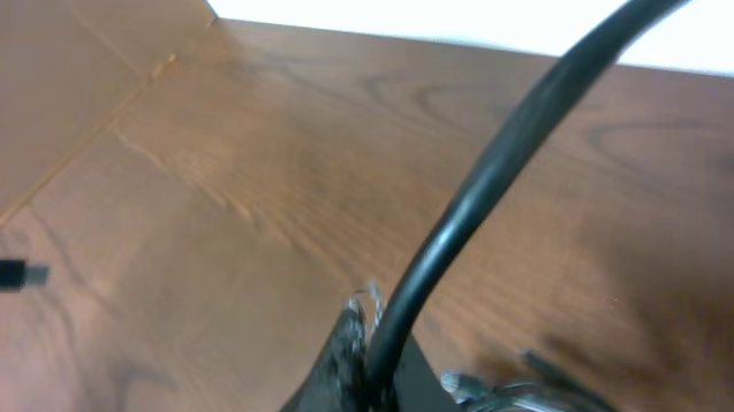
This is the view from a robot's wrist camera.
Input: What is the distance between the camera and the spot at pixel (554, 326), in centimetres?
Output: around 29.2 centimetres
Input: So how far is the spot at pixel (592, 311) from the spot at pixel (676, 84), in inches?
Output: around 9.8 inches
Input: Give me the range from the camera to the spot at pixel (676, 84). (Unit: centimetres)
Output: around 36.3 centimetres
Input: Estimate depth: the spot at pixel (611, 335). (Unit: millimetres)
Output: around 276 millimetres
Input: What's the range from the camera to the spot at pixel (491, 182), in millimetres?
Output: around 57 millimetres
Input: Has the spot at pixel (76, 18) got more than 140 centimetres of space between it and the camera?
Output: no
